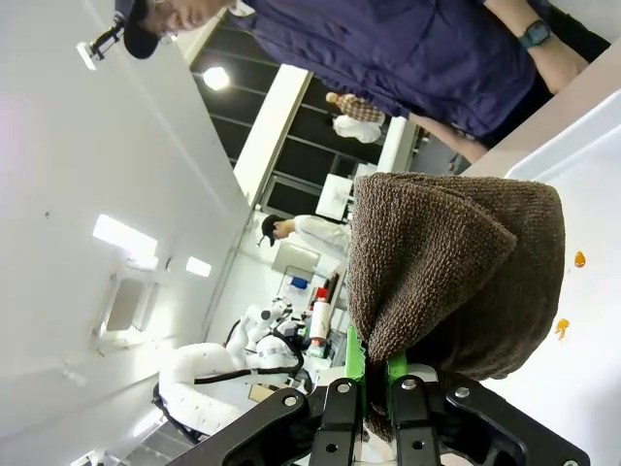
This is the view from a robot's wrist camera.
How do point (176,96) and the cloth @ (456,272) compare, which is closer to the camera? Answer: cloth @ (456,272)
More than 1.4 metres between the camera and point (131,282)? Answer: Yes.
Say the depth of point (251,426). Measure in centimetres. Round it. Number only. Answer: 8
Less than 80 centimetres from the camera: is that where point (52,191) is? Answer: No.
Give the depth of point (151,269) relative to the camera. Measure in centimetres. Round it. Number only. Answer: 325
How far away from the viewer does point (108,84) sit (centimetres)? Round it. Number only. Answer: 182
